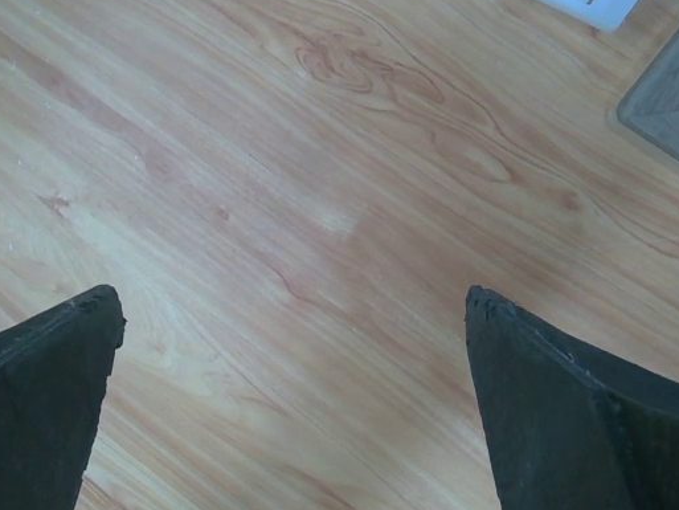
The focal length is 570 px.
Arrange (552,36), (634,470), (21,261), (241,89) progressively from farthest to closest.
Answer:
(21,261), (241,89), (552,36), (634,470)

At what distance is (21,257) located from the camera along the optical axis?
350mm

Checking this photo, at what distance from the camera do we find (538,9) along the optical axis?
277mm

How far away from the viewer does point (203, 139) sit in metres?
0.32

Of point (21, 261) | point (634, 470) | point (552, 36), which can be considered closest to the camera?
point (634, 470)

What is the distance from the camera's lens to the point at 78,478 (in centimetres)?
12.2

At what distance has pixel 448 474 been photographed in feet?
1.01

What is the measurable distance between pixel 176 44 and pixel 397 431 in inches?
9.78

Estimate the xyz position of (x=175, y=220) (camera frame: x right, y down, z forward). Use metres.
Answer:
(-0.096, -0.020, 0.326)

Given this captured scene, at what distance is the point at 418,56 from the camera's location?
0.952ft

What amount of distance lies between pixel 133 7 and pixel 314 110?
0.13m

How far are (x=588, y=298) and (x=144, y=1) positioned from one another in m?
0.29

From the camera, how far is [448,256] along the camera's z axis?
0.976 ft

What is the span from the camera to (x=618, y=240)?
28.0 cm

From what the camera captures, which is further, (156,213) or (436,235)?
(156,213)

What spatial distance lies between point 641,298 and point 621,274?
15 mm

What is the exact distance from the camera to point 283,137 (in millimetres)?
308

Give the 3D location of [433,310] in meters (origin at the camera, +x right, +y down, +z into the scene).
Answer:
(0.049, 0.029, 0.302)

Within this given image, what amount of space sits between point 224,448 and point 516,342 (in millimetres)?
263

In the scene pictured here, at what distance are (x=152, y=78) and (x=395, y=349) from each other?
20.6 cm

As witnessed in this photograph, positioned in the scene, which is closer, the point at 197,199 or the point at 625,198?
the point at 625,198

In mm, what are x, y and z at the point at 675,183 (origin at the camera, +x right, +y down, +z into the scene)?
(158, -34, 273)
